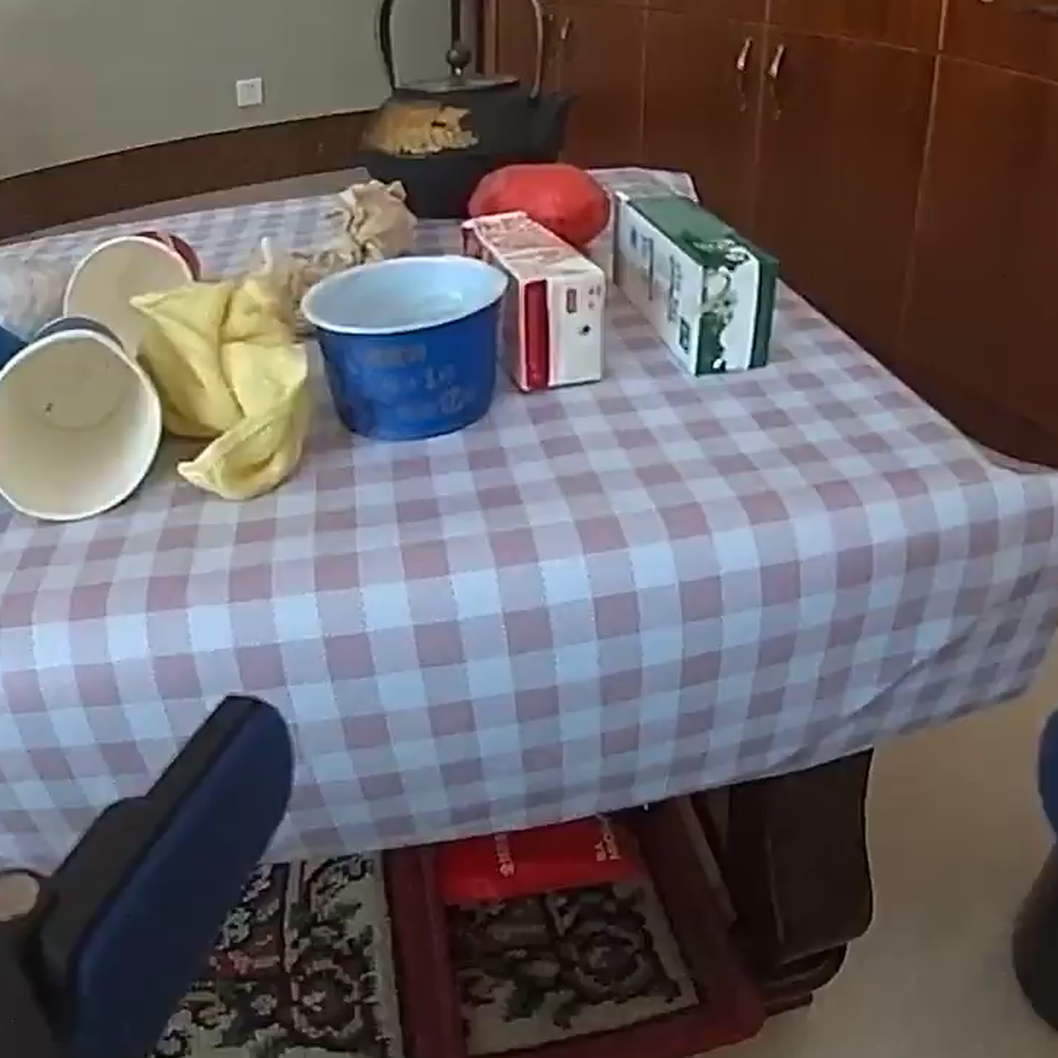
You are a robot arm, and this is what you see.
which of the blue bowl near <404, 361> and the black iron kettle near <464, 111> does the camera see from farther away The farther one is the black iron kettle.
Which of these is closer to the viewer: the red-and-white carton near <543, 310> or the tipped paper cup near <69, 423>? The tipped paper cup is in front.
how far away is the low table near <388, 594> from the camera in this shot Its depth is about 26.6cm.
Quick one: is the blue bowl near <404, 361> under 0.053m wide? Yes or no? no
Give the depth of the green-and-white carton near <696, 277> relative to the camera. Its depth is about 37.8cm.
